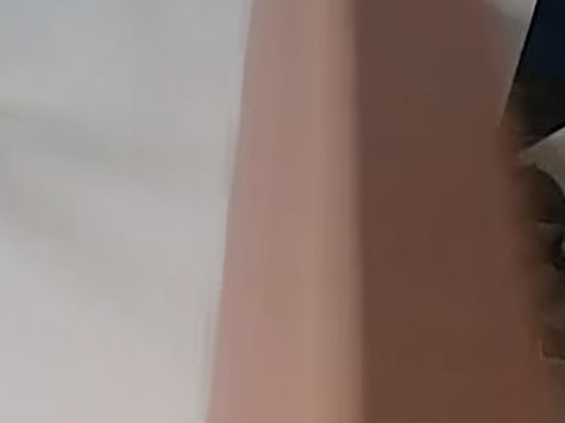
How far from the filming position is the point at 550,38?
4.065ft

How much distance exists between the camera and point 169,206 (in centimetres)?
99.4

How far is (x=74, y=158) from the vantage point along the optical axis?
95.8 cm

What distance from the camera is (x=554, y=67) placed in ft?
4.245

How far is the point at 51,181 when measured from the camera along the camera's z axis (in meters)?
0.931

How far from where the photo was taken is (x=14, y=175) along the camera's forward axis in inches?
35.89
